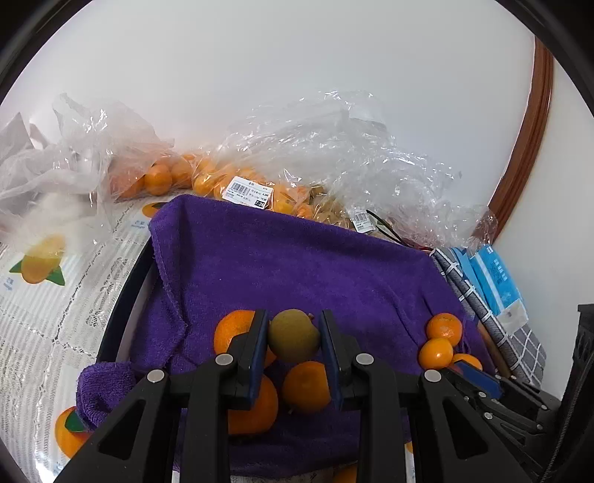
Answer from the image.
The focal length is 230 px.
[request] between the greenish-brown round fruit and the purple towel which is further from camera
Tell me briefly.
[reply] Looks like the purple towel.
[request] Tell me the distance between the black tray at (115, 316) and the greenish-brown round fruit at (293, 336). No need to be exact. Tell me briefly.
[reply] 10 centimeters or so.
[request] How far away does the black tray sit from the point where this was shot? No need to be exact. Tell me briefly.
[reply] Looks like 10 centimeters.
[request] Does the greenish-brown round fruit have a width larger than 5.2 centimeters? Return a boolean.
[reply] False
